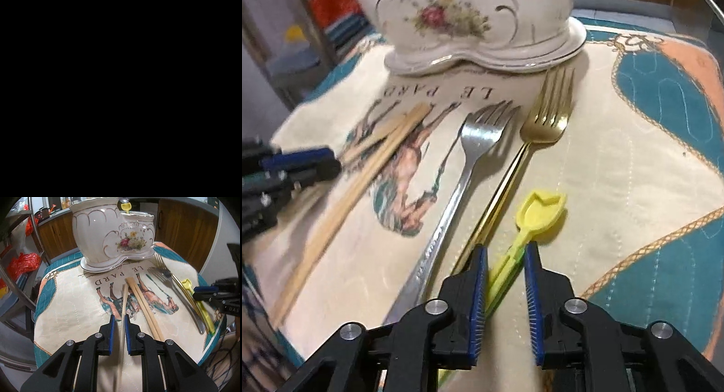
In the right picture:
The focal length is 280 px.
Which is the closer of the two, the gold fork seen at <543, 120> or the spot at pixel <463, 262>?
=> the spot at pixel <463, 262>
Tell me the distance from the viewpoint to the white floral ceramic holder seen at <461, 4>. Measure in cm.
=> 15.3 cm
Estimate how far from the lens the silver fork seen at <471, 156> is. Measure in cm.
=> 15.6 cm
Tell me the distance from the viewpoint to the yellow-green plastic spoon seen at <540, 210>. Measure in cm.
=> 13.7 cm
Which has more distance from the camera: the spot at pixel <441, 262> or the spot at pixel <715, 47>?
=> the spot at pixel <715, 47>
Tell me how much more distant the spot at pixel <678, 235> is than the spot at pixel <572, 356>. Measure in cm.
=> 4.8 cm
